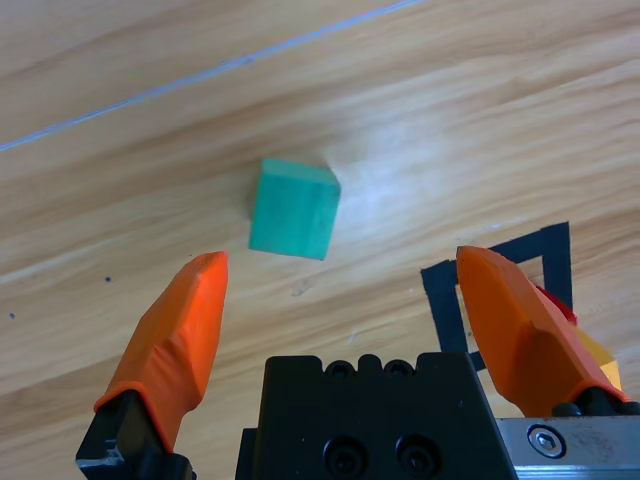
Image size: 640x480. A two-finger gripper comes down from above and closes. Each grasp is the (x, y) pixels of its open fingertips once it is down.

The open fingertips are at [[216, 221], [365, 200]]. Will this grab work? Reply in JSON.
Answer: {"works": true}

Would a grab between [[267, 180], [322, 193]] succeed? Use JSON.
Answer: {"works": false, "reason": "too_narrow"}

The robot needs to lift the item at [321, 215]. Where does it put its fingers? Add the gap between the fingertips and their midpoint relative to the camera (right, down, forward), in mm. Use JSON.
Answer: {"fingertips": [[236, 191], [346, 209]], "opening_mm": 63, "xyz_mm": [-15, -24, 224]}

